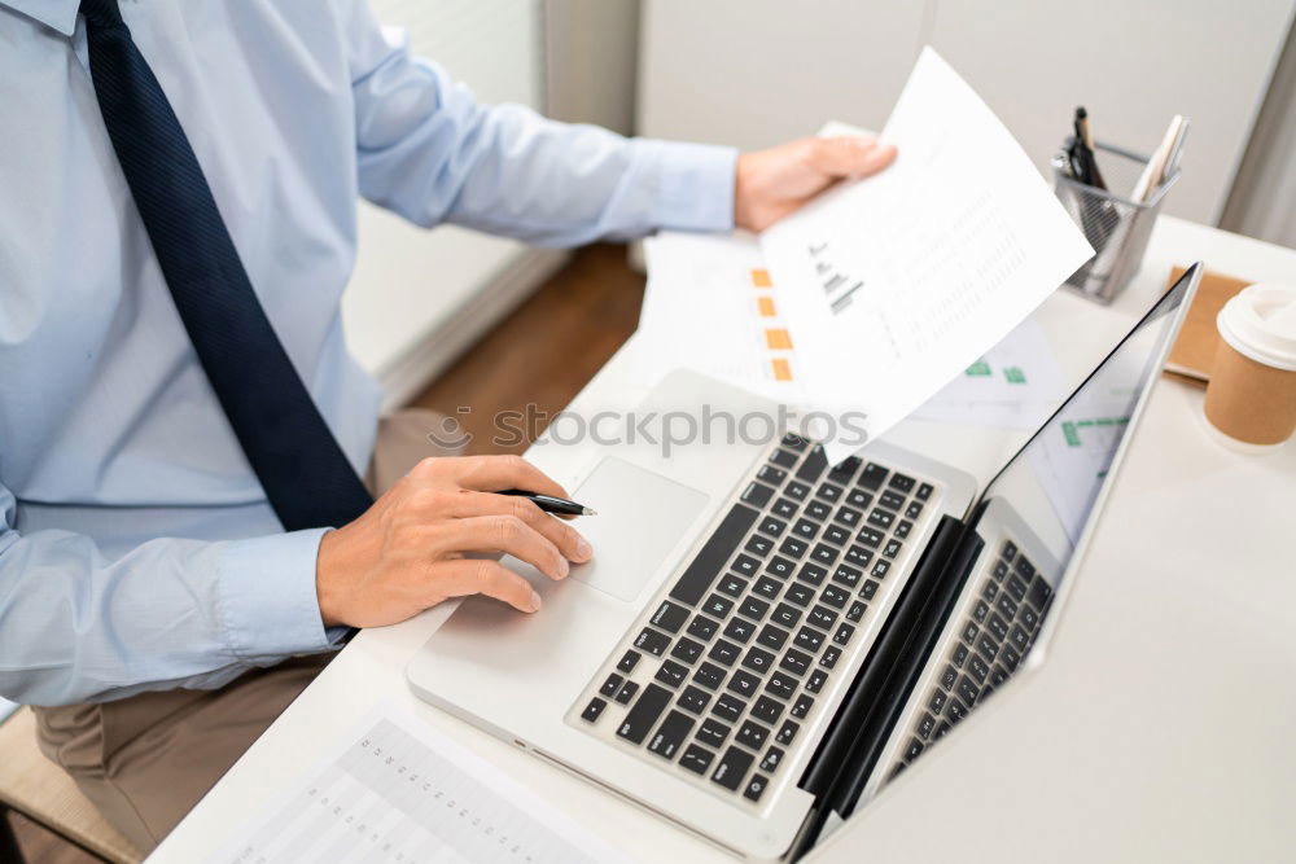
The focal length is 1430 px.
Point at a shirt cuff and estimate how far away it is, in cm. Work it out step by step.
Location: (271, 596)
Endpoints: (271, 659), (272, 535)
Span in pixels = sqrt((272 - 271)^2 + (659 - 535)^2) = 124 px
Physical span ≈ 7.8 cm
Distance = focal length * physical span / span in pixels = 1430 * 7.8 / 124 = 90.0 cm
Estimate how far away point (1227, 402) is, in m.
0.989
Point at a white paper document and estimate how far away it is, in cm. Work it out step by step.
Location: (920, 258)
Endpoints: (827, 444), (1002, 126)
Span in pixels = sqrt((1002 - 827)^2 + (444 - 126)^2) = 363 px
Physical span ≈ 24.9 cm
Distance = focal length * physical span / span in pixels = 1430 * 24.9 / 363 = 98.1 cm
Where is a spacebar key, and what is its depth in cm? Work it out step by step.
Location: (713, 556)
Endpoints: (681, 601), (748, 507)
Span in pixels = sqrt((748 - 681)^2 + (601 - 507)^2) = 115 px
Physical span ≈ 7.3 cm
Distance = focal length * physical span / span in pixels = 1430 * 7.3 / 115 = 90.8 cm
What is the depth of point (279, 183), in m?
1.055
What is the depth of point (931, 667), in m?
0.830
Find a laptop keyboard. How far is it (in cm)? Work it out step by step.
Location: (758, 619)
Endpoints: (649, 759), (880, 466)
Span in pixels = sqrt((880 - 649)^2 + (759 - 466)^2) = 373 px
Physical span ≈ 22.3 cm
Distance = focal length * physical span / span in pixels = 1430 * 22.3 / 373 = 85.5 cm
